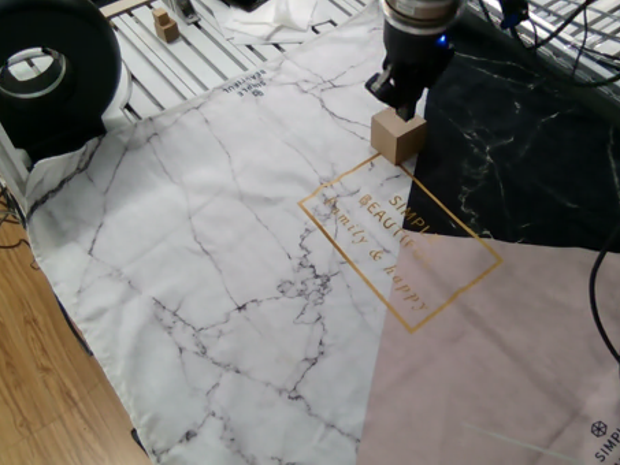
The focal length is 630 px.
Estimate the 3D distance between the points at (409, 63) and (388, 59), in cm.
2.6
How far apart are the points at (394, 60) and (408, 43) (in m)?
0.03
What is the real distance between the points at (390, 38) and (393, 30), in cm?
1.3
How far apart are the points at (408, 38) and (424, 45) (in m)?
0.02
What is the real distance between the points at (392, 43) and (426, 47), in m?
0.04
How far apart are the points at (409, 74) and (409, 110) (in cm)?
7.5
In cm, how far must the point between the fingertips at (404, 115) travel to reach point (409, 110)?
2.6
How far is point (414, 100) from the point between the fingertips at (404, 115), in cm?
3.7
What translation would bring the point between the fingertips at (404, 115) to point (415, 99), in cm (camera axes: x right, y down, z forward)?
1.2, -1.5, -3.2
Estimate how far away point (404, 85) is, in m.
0.75
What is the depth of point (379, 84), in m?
0.71
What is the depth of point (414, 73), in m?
0.71
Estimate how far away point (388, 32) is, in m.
0.68
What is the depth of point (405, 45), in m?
0.67
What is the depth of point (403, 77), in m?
0.72
